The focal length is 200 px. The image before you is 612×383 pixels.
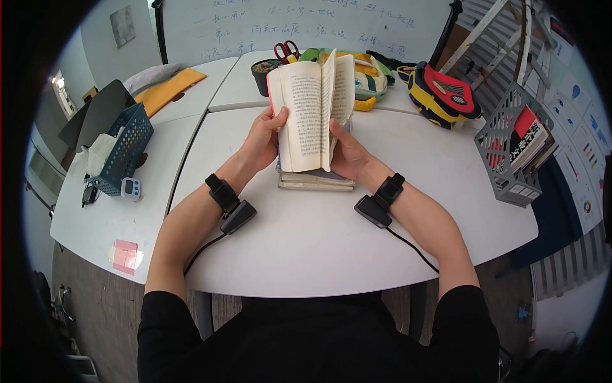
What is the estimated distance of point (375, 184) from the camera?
0.345m

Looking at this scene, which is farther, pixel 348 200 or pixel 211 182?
pixel 348 200

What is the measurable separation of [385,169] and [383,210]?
7.4 cm

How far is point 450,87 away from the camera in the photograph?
20.36 inches

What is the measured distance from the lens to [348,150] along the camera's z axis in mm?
316

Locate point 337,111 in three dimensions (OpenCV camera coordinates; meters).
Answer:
(0.031, -0.157, 0.321)

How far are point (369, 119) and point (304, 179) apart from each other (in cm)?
29.0

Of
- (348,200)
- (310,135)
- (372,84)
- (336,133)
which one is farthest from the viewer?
(372,84)

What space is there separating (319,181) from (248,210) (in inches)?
5.63

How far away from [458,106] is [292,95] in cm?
50.9

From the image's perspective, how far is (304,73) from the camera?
0.302 metres

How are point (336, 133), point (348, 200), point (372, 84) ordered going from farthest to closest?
point (372, 84)
point (348, 200)
point (336, 133)

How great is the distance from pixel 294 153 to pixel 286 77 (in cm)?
14.6

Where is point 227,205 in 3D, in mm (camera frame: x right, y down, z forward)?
(-159, 9, 311)

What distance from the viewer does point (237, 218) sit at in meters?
0.317

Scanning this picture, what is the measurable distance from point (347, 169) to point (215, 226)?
10.32 inches

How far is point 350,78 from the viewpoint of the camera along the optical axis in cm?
27.6

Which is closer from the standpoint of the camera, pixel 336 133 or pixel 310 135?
pixel 336 133

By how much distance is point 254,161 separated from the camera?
324 mm

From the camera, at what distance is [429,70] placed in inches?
20.02

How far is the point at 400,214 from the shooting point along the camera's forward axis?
33.5 cm

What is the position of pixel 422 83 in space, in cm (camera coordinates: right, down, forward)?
(32.6, -36.8, 47.9)

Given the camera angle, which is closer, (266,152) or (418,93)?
(266,152)
